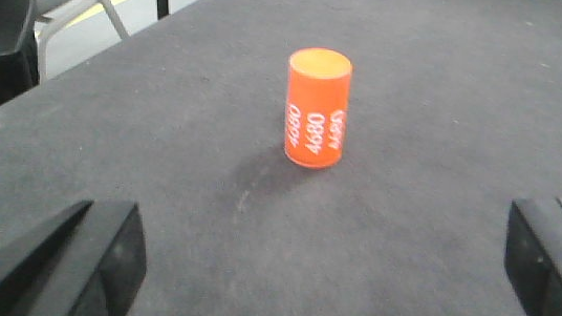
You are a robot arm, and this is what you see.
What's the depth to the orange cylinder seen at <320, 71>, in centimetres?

34.5 centimetres or so.

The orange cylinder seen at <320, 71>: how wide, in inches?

1.7 inches, roughly.

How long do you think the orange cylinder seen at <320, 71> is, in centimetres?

Roughly 8.8 centimetres.

